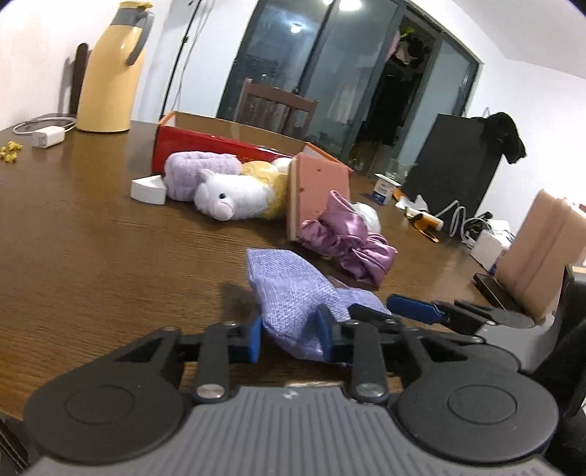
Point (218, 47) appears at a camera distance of 154.0 cm.
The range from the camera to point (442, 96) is 220.1 cm.
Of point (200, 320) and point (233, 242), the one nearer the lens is point (200, 320).
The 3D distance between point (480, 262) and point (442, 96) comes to 254.4 cm.
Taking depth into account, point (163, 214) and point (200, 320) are 14.6 cm apart.
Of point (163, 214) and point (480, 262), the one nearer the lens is point (163, 214).
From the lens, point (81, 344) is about 11.5 cm away.
